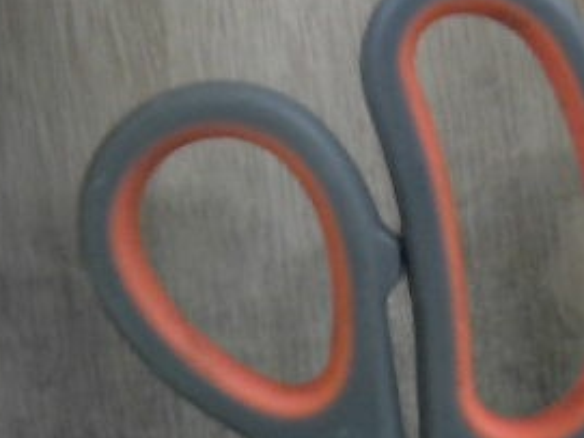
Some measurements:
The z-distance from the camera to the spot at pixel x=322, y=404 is 0.143 m.
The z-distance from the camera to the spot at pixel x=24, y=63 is 0.204 m.
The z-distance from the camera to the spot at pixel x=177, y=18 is 0.204 m.
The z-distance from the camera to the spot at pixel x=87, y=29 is 0.204 m.
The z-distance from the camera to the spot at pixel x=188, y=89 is 0.147 m.
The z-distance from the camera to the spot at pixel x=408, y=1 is 0.144 m.
